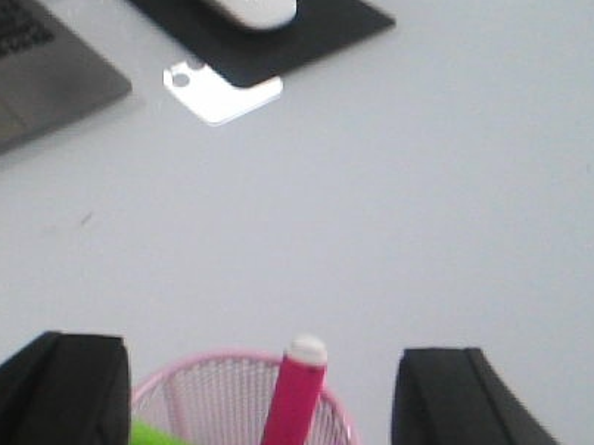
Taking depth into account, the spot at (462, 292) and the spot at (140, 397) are 9 inches apart.
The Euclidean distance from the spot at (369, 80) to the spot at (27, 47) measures 10 inches.
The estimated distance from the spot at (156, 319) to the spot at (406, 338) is 5 inches.
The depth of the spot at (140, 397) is 10 inches.
